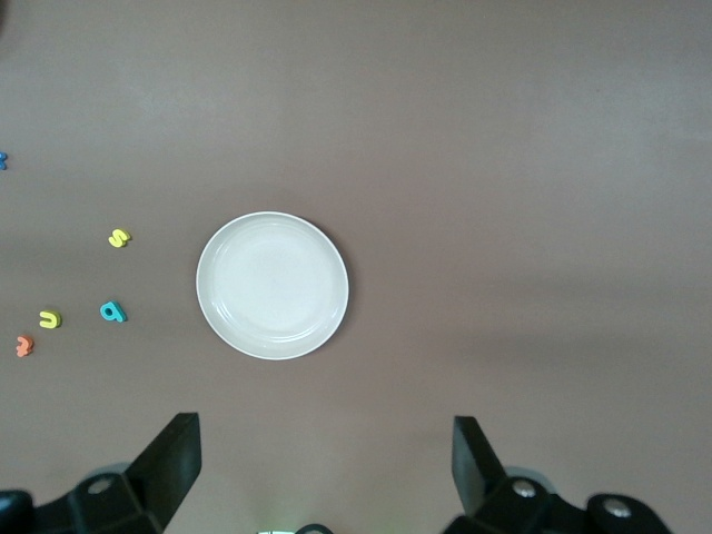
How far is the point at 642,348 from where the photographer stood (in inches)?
22.55

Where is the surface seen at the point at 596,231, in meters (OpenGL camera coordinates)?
(0.302, 0.047, -0.543)

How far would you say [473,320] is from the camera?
578 mm

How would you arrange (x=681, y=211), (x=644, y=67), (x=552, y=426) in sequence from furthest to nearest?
1. (x=552, y=426)
2. (x=681, y=211)
3. (x=644, y=67)

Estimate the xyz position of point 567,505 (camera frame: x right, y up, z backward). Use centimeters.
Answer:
(5.2, -5.9, -10.7)

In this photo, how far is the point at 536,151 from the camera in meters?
0.526

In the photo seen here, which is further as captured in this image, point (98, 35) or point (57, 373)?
point (57, 373)

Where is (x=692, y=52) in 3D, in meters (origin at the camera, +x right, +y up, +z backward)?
(0.384, 0.249, -0.492)

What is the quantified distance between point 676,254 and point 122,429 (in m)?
0.815

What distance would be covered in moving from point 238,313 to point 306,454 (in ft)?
0.782

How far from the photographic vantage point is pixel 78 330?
2.019ft

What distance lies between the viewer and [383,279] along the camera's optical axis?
0.572 metres

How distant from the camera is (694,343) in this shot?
0.567 metres

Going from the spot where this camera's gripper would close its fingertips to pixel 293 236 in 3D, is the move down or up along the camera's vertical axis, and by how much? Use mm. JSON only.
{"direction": "up", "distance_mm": 102}

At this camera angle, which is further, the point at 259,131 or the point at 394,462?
the point at 394,462

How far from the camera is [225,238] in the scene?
21.90 inches

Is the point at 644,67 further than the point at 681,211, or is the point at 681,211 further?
the point at 681,211

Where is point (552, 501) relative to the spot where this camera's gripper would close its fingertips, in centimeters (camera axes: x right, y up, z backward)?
(5.7, 0.4, 6.2)

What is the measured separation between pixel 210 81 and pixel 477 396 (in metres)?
0.544

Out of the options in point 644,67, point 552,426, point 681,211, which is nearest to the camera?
point 644,67

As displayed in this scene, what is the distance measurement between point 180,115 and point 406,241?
1.077 ft

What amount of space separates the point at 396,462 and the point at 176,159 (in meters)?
0.523

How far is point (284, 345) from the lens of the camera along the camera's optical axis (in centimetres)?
59.2

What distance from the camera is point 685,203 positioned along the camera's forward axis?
0.529m

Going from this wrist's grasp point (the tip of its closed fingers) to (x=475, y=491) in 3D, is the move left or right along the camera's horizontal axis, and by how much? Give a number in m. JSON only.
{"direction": "right", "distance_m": 0.044}

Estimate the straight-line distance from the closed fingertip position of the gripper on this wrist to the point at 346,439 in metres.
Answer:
0.504

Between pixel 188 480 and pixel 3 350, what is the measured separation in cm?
68.0
